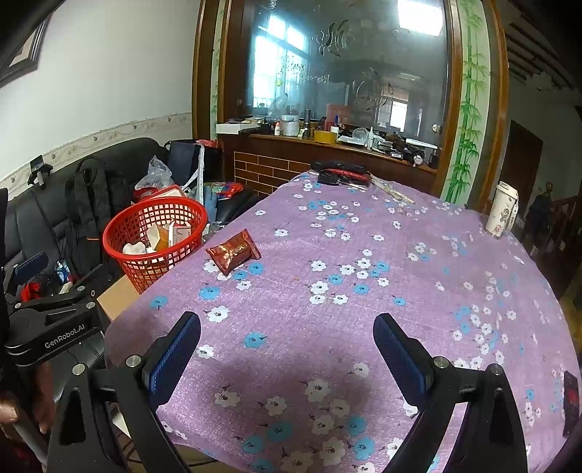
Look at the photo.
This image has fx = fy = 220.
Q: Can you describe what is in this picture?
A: A table with a floral cloth stands in a room, with a red basket beside it, a cluttered counter and large window behind it, and black gripper fingers in the foreground.
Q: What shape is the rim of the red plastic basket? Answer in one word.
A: Round
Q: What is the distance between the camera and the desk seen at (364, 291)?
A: Roughly 300 mm from the viewpoint.
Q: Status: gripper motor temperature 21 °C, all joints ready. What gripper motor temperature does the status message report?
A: 21 °C
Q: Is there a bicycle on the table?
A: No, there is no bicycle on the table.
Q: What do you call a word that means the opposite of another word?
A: A word that means the opposite of another is called an antonym.
